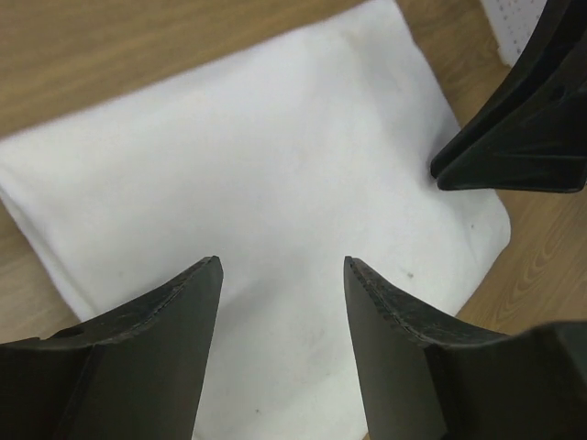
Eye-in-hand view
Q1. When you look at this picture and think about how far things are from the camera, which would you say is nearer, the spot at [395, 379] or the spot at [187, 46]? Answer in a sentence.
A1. The spot at [395, 379] and the spot at [187, 46] differ in depth, and the closer of them is the spot at [395, 379].

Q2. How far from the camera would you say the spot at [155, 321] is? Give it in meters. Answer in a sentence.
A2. In camera coordinates, the spot at [155, 321] has a depth of 0.08 metres.

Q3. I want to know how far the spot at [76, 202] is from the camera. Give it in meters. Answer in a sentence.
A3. Relative to the camera, the spot at [76, 202] sits at a depth of 0.17 metres.

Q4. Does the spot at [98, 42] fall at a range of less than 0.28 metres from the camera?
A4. yes

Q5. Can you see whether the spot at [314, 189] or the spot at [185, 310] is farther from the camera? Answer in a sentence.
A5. From the camera's viewpoint, the farther of the spot at [314, 189] and the spot at [185, 310] is the spot at [314, 189].

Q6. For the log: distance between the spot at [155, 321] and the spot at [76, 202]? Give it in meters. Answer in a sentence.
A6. A straight line from the spot at [155, 321] to the spot at [76, 202] would be 0.11 metres long.

